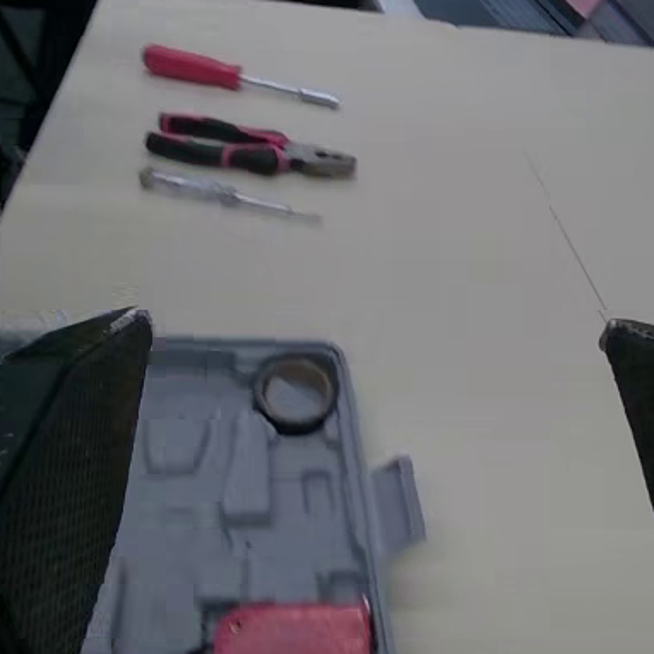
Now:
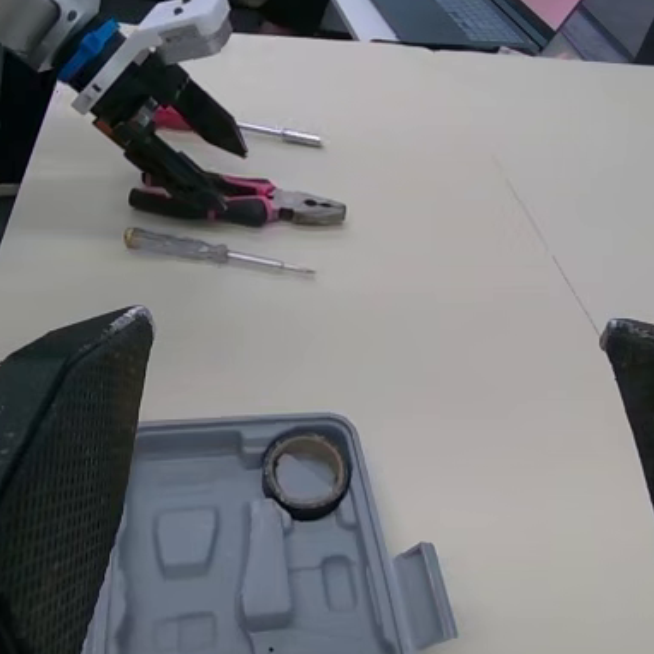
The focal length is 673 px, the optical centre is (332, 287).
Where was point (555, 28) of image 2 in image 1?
[585, 16]
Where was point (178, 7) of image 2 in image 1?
moved
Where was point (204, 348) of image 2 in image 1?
[207, 279]
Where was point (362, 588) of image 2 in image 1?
[339, 498]
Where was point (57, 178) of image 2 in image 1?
[77, 124]
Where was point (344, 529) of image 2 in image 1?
[327, 446]
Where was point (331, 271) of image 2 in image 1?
[337, 219]
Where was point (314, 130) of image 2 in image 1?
[330, 92]
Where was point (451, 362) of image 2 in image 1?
[447, 308]
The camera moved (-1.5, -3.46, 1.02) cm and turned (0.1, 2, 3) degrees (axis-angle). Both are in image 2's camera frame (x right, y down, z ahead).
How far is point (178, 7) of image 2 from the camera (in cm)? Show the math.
Same point in image 1: it moved, so can't triangulate
Depth by eye ≈ 39.8 cm
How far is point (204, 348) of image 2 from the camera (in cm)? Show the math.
Same point in image 1: (207, 279)
Lens distortion: small
With the camera's turn undone = (207, 279) rotated by (-0.1, -2, -3) degrees = (182, 287)
Shift in y = 287 − 348 = -61 px
Pixels from centre = 287 − 287 = 0 px
Depth = (focal length × move down − pixels from centre × move ahead) / shift = (673 × (-3.46) − 0 × 1.02) / (-61) = (-2328.58 − 0) / (-61) = -2328.58 / (-61) = 38.2 cm
